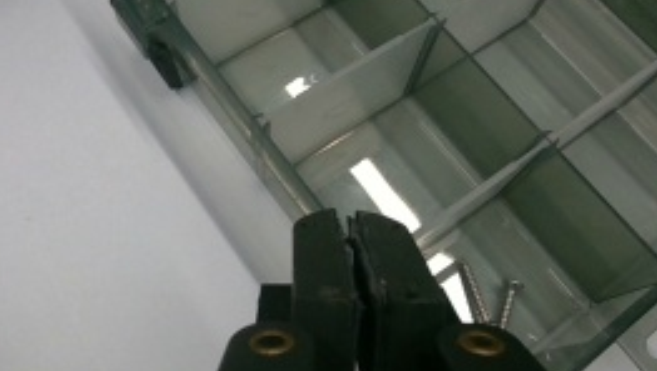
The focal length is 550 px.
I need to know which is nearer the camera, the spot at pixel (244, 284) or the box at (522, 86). Pretty sure it's the spot at pixel (244, 284).
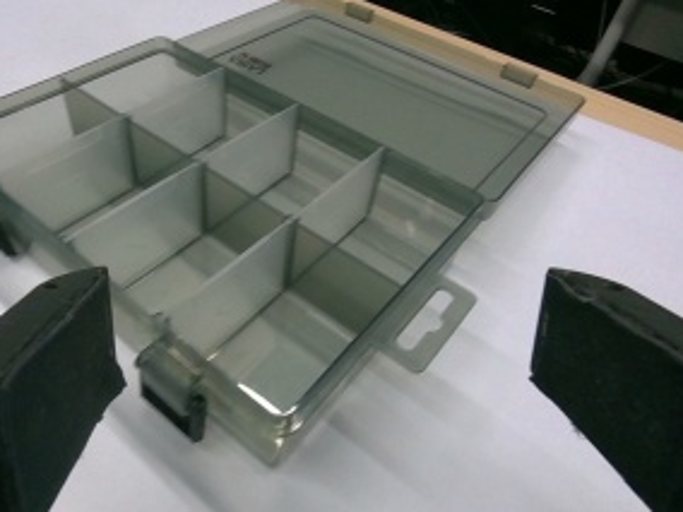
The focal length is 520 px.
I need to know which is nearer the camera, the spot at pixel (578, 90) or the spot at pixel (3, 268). Pretty sure it's the spot at pixel (3, 268).
